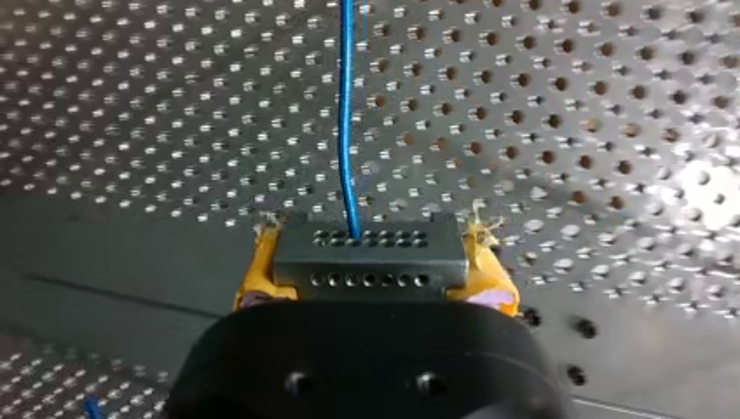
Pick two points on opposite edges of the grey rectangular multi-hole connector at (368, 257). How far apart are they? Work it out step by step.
Physical size ≈ 4.3 cm
Edge pixels: (274, 257), (465, 257)
Apparent size = 465 - 274 = 191 px
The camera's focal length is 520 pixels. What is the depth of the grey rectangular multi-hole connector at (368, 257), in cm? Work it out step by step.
Depth = focal length × physical size / apparent size = 520 × 4.3 / 191 = 11.7 cm
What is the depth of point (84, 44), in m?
0.35
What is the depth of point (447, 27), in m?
0.29
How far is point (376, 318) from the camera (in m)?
0.08
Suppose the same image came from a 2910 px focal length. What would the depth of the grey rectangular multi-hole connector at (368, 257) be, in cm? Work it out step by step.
Depth = focal length × physical size / apparent size = 2910 × 4.3 / 191 = 65.5 cm
